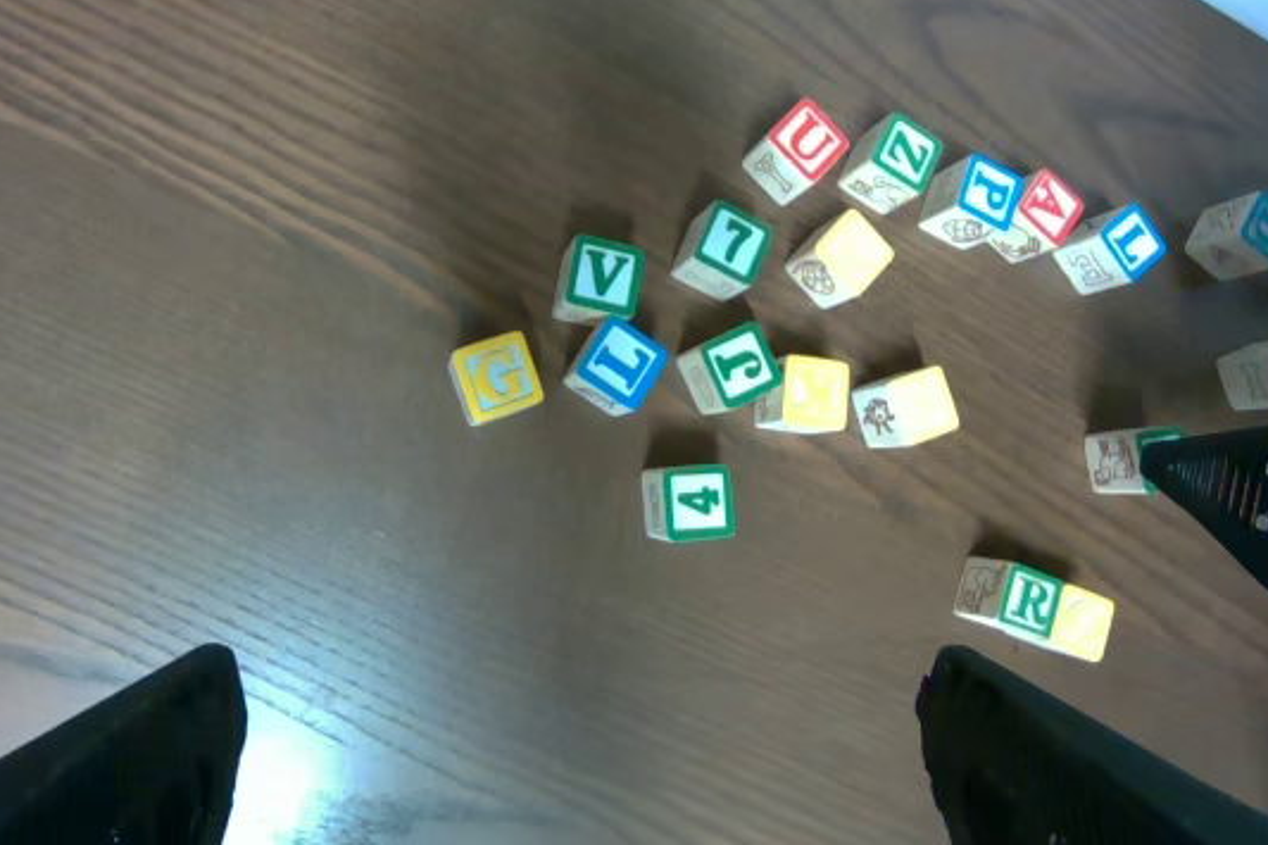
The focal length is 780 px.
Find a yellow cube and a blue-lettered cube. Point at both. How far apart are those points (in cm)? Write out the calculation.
Yellow cube: at (800, 408), depth ≈ 33.6 cm
Blue-lettered cube: at (622, 360), depth ≈ 32.0 cm
Difference in the image plane ≈ 8.1 cm
Depth difference = 33.6 - 32.0 = 1.6 cm
Total distance = sqrt(difference in the image plane^2 + depth difference^2) = sqrt(8.1^2 + 1.6^2) = 8.3 cm
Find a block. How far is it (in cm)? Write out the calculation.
Position in the image: (805, 144)
Edges: (772, 129), (821, 177)
Size in the image = sqrt((821 - 772)^2 + (177 - 129)^2) = 69 px
Actual size ≈ 3.1 cm
Depth = focal length * actual size / size in the image = 780 * 3.1 / 69 = 35.0 cm
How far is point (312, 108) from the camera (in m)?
0.332
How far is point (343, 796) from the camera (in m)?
0.314
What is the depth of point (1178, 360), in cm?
41.7
